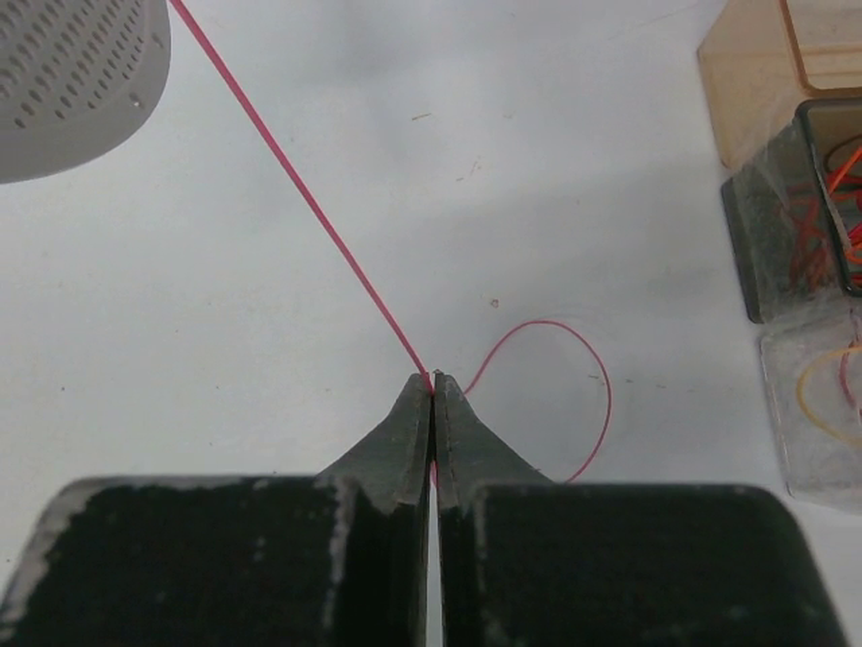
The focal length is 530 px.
Question: Given the gripper's current pointing direction, how far ahead of the fingertips is the white perforated spool? (Unit: inches) Leave out the unit.
Answer: 1.0

Question: Check whether the end effector's approach axis comes within 2 inches of the white perforated spool.
Answer: no

